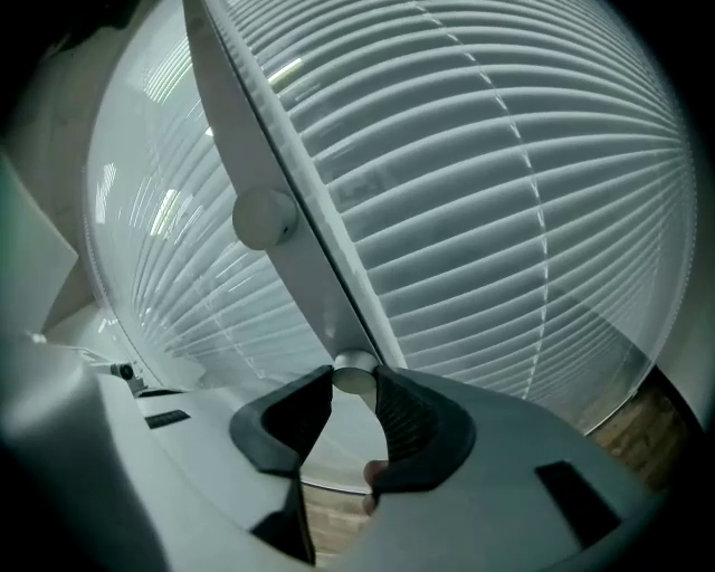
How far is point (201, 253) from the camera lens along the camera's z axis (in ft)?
0.485

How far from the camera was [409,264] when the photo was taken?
12.4 cm

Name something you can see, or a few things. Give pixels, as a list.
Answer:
- small round knob (356, 377)
- pale bar (279, 158)

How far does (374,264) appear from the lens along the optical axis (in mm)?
126
